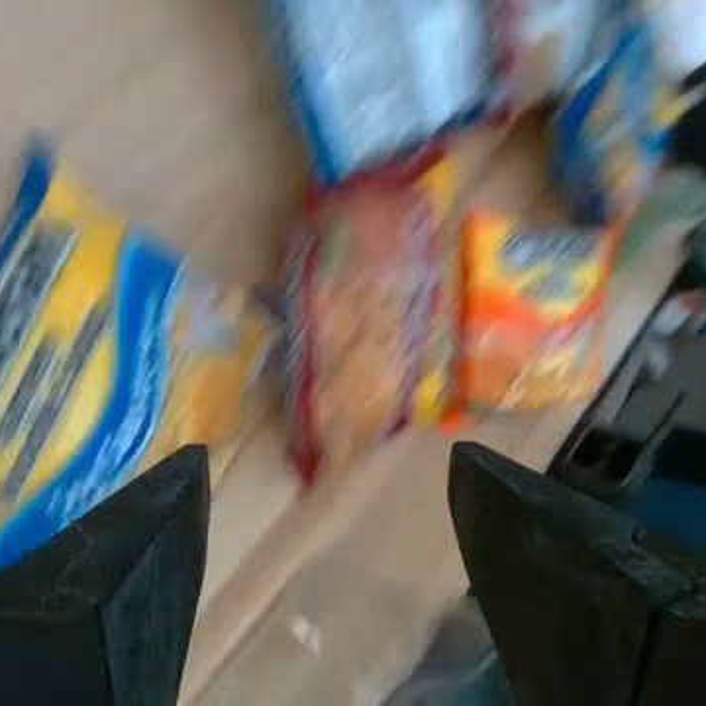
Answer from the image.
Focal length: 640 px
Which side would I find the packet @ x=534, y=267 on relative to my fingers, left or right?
right
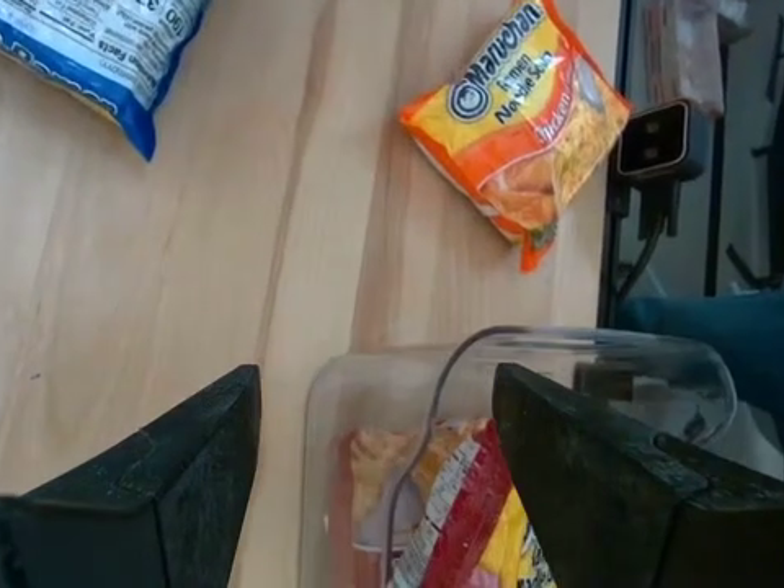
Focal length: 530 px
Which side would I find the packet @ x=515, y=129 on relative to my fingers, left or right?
right
